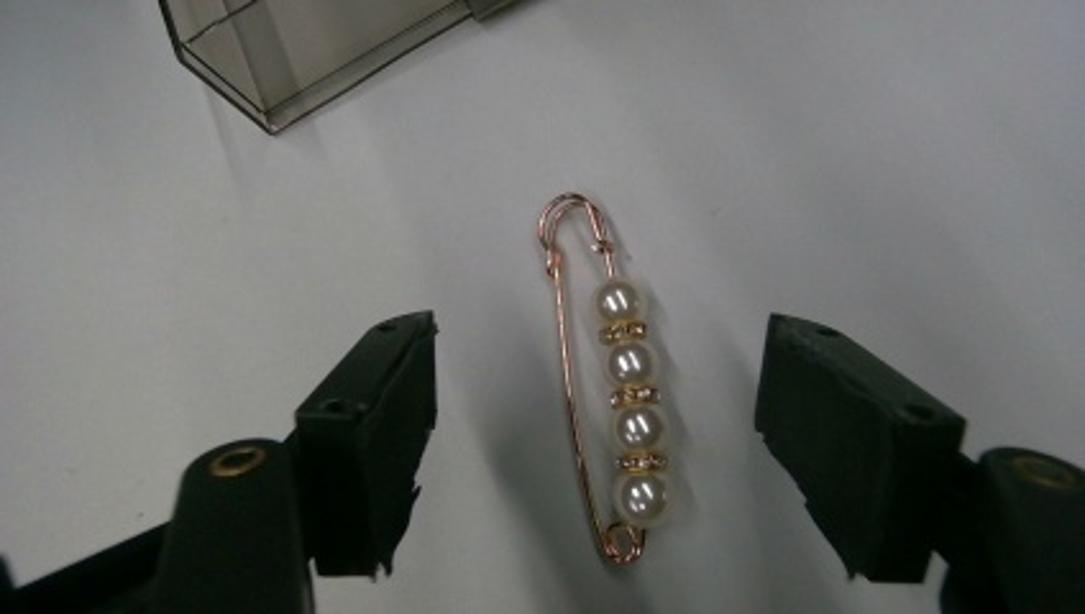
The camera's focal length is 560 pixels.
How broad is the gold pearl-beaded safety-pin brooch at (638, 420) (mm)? 19 mm
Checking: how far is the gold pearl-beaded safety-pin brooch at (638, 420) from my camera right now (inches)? 4.3 in
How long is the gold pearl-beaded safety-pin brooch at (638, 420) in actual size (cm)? 7.7 cm
